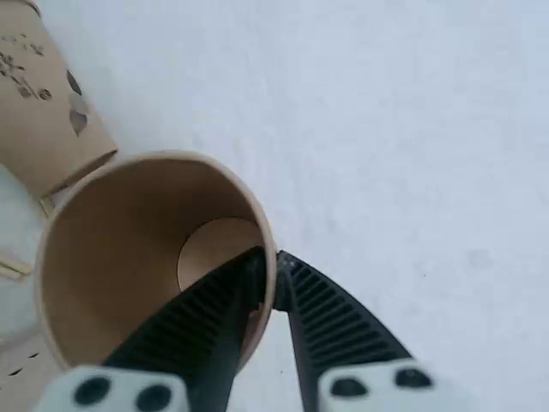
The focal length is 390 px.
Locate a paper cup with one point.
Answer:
(111,250)

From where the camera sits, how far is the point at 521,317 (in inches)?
10.72

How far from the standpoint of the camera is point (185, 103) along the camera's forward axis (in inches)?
9.48

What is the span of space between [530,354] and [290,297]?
26.2 cm

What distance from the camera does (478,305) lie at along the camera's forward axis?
0.268 metres

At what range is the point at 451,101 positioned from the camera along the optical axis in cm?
23.6

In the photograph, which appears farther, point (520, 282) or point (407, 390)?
point (520, 282)

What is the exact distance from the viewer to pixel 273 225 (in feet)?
0.835

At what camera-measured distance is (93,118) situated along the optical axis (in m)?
0.209

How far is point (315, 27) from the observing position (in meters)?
0.229

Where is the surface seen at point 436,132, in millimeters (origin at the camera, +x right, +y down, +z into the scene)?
(102, -41, 240)

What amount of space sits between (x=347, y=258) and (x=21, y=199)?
0.218 metres

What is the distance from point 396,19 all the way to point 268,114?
92 millimetres

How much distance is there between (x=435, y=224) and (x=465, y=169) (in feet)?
0.127

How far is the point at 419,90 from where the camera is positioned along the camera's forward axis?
235mm

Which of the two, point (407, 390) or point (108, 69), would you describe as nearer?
point (407, 390)

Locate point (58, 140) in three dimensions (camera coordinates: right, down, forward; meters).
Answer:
(-0.104, -0.029, 0.193)
